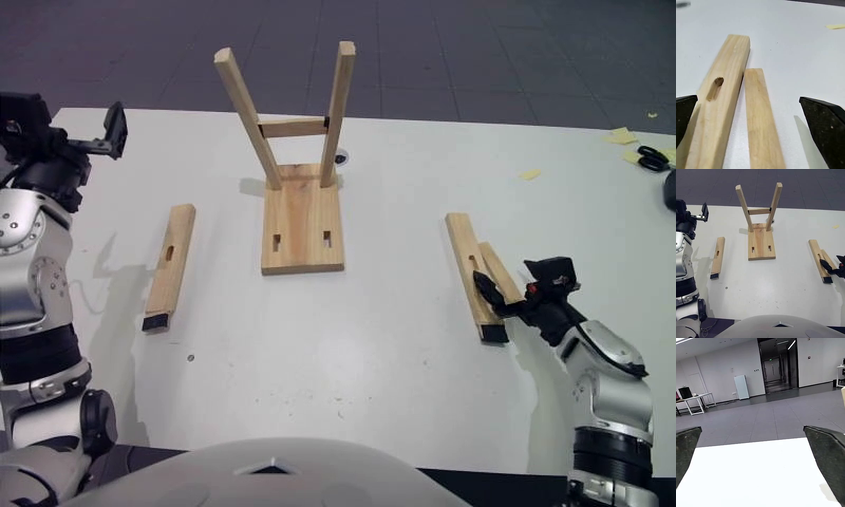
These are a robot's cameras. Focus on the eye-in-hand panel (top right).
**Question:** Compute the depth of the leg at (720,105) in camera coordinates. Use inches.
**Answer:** roughly 3.7 in

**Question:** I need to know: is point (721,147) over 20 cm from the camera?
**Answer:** no

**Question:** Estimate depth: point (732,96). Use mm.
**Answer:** roughly 103 mm

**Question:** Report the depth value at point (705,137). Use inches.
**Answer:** roughly 3.0 in

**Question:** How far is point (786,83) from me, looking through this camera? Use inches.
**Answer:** roughly 5.5 in

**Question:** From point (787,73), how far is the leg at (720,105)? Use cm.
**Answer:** roughly 9.9 cm

